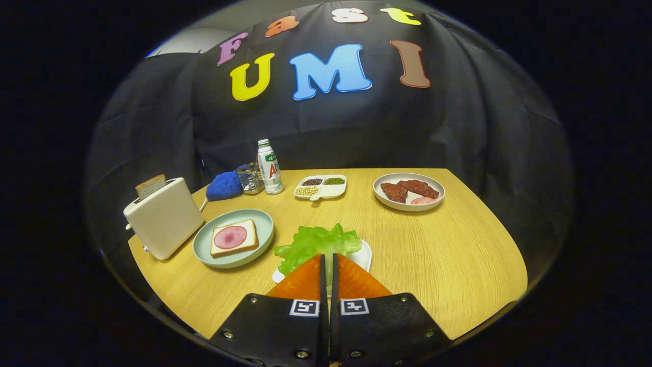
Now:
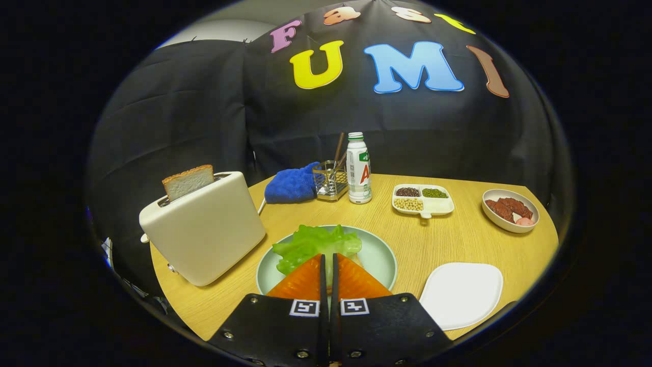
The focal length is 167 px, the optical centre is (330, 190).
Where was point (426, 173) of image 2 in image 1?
[338, 164]
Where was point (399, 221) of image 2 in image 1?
[296, 205]
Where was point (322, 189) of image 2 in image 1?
[247, 186]
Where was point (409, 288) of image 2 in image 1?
hidden
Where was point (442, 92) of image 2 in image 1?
[351, 92]
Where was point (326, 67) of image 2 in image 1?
[257, 79]
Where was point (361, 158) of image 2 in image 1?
[267, 159]
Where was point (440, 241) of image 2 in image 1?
[323, 217]
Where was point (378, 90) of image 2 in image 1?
[296, 97]
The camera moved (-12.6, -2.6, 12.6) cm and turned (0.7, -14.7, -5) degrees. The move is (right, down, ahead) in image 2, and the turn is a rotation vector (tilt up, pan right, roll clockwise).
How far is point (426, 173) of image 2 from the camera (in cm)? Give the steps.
Same point in image 1: (338, 164)
Lens distortion: too large to triangulate
Depth by eye ≈ 53.2 cm
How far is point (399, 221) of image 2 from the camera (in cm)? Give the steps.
Same point in image 1: (296, 205)
Lens distortion: too large to triangulate
Depth by eye ≈ 32.5 cm
